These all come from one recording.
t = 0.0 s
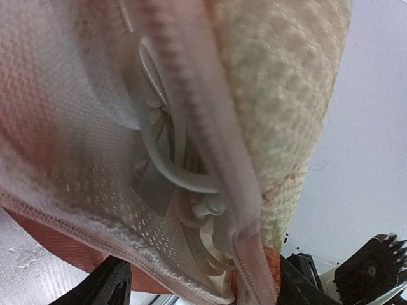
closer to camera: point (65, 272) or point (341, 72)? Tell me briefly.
That's point (65, 272).
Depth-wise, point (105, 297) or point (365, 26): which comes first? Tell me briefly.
It looks like point (105, 297) is nearer.
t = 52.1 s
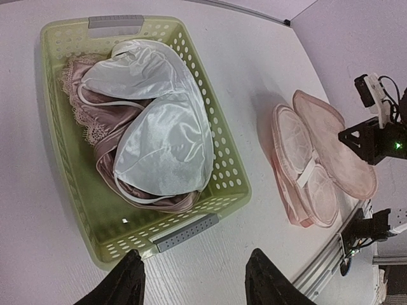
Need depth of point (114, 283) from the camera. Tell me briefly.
Maybe 6.3 cm.
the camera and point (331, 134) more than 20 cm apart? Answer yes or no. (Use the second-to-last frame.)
Yes.
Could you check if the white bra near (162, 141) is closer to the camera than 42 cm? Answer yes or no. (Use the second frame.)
Yes.
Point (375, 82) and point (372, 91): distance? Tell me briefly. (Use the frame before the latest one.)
~3.2 cm
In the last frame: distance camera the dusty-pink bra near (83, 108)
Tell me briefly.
About 21.8 cm.
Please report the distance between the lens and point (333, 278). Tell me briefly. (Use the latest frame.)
Maybe 45.1 cm.
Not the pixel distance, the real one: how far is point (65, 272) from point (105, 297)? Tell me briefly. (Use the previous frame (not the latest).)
5.0 cm or so.
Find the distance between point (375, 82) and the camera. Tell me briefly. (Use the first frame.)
Approximately 46.8 cm.
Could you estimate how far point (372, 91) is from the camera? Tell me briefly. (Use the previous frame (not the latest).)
It's 47.8 cm away.
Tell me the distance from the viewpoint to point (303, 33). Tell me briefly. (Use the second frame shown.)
Approximately 71.1 cm.
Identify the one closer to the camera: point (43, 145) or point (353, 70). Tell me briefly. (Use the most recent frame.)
That's point (43, 145).
